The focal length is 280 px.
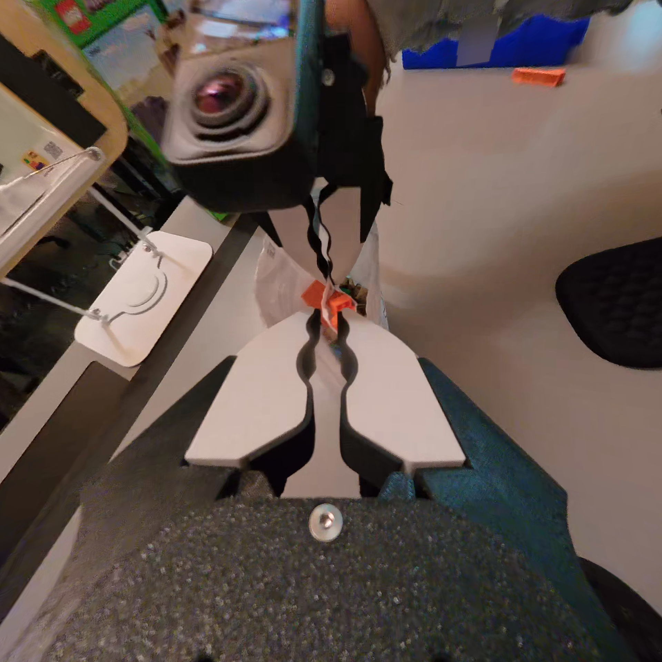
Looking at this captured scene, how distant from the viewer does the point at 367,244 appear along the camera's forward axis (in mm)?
273

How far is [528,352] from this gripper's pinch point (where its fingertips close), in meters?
0.259

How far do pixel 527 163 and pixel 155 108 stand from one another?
0.494 metres

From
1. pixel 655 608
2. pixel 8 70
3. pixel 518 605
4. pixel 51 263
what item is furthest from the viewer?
pixel 51 263

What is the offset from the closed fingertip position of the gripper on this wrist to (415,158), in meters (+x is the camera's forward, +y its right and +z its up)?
(0.294, 0.135, 0.262)

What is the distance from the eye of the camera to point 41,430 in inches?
15.46

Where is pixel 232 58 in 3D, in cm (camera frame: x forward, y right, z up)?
(7.3, -2.6, 7.2)

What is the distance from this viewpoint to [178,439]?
0.219 feet

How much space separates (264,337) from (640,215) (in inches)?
18.18

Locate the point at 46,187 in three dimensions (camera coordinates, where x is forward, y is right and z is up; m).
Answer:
(0.298, -0.305, 0.154)

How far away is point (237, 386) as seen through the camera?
8.2 centimetres

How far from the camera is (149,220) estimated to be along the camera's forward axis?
167.4cm

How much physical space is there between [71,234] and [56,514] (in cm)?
217.0

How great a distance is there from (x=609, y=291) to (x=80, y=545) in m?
0.406

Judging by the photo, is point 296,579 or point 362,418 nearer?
point 296,579

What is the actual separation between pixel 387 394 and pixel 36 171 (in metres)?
0.425

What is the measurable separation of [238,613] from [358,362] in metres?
0.065

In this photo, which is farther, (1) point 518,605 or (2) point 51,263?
(2) point 51,263

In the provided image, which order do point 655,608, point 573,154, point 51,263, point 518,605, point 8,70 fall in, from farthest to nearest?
point 51,263
point 573,154
point 8,70
point 655,608
point 518,605

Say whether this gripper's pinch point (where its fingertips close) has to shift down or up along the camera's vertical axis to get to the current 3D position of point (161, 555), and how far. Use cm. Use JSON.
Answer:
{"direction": "down", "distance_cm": 4.5}

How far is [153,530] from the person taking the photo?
0.166 ft

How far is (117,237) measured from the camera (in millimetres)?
1673

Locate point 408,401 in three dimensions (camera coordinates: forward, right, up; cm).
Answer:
(7.9, 2.2, -2.0)

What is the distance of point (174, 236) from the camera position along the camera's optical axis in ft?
1.603

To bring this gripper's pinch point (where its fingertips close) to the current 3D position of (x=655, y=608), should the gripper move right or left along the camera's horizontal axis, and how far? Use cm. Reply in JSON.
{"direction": "right", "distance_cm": 24.2}

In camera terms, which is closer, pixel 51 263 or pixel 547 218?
pixel 547 218

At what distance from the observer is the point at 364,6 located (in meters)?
0.143
